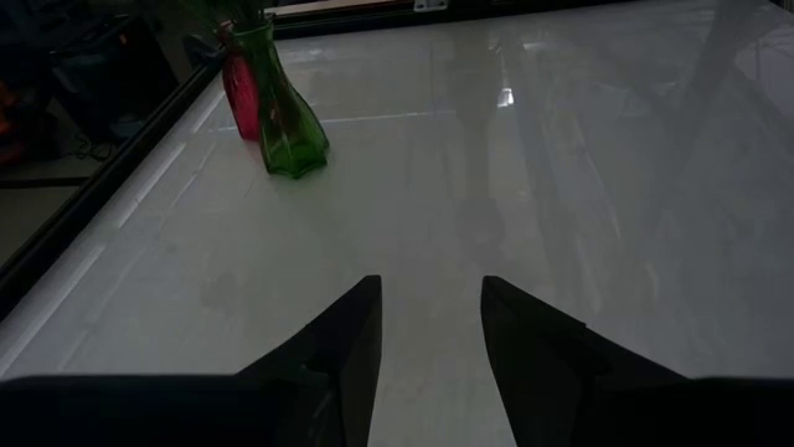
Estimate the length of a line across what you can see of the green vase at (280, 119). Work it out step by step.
Real size ~ 12.5 cm
Endpoints: (240, 31), (305, 173)
Size in pixels = sqrt((305 - 240)**2 + (173 - 31)**2) = 156 px
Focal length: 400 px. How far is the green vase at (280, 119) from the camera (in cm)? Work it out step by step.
Depth = focal length * real size / size in pixels = 400 * 12.5 / 156 = 32.1 cm
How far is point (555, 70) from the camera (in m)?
0.452
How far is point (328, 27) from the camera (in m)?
0.619
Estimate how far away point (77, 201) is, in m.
0.371
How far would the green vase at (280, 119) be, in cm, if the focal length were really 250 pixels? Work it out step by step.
Depth = focal length * real size / size in pixels = 250 * 12.5 / 156 = 20.0 cm
